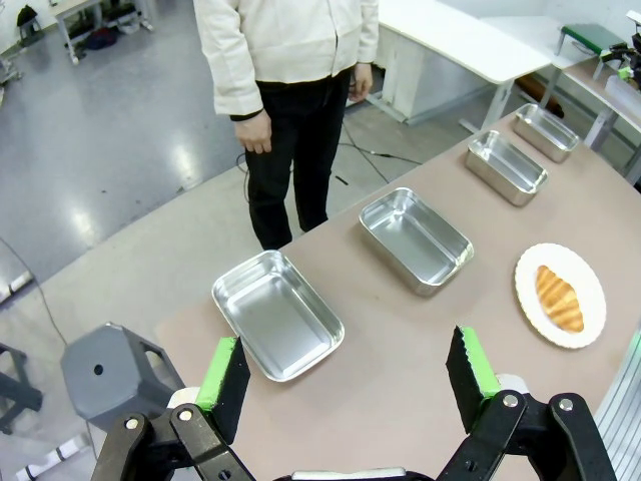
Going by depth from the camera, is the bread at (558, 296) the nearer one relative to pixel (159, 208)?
Yes
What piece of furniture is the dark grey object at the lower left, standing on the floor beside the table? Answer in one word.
Stool
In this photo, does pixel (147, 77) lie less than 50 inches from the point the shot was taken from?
No
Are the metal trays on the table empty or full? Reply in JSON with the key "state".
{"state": "empty"}
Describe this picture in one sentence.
Two black gripper arms with green-tipped fingers reach over a table holding four metal trays and a croissant on a white plate, while a person in a white jacket and black trousers stands on the far side.
